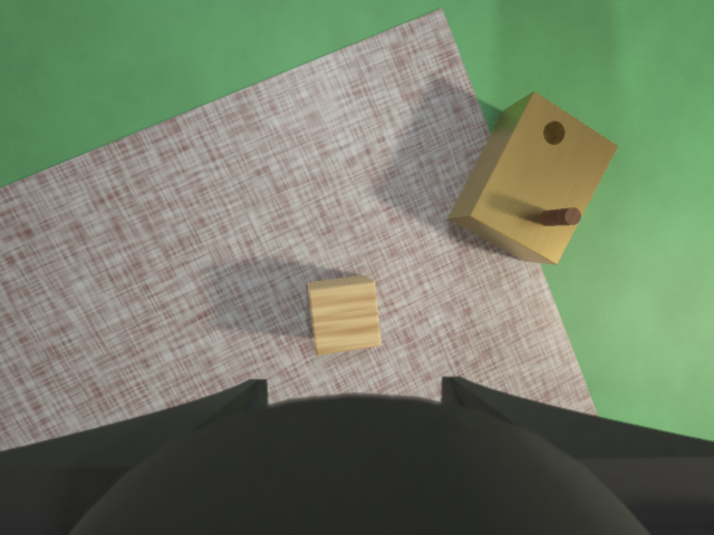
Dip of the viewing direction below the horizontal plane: 81 degrees
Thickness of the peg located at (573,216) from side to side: 0.9 cm
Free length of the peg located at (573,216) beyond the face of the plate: 2.1 cm
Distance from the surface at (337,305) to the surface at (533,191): 12.3 cm
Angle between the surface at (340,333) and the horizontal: 0 degrees
